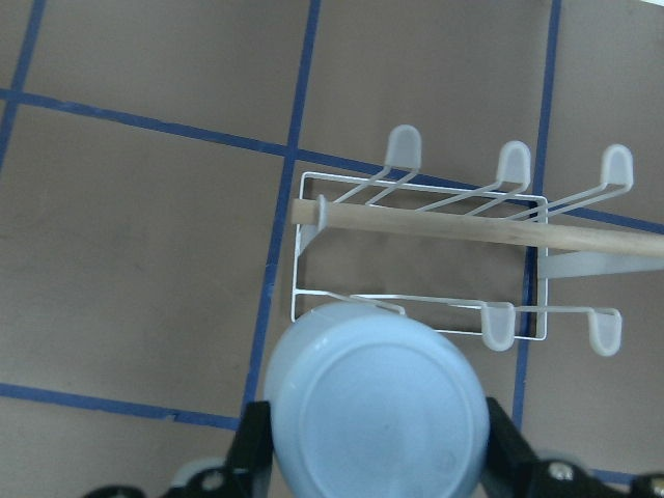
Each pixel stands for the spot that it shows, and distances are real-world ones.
- how far away is point (411, 90) from point (386, 440)
Reply in plain English.
- Taking depth into account, point (386, 440) and point (411, 90) are 0.380 meters apart.
- Is it the case that point (261, 465) lies farther from the camera than point (625, 282)?
- No.
- What distance separates point (411, 90) from the camera? Reply in plain English.
- The estimated depth of point (411, 90) from the camera is 0.449 meters.
- ok so point (386, 440) and point (508, 251), which one is further away from the camera in this shot
Reply in plain English.
- Between point (386, 440) and point (508, 251), the greater distance from the camera belongs to point (508, 251).
- Taking depth into account, what's the distance between point (95, 261) and point (261, 465)? Reply in plain English.
- The distance of point (95, 261) from point (261, 465) is about 0.326 meters.
- Would you say point (236, 448) or point (95, 261) is farther from the camera? Reply in plain English.
- As for point (236, 448) and point (95, 261), the farther away is point (95, 261).
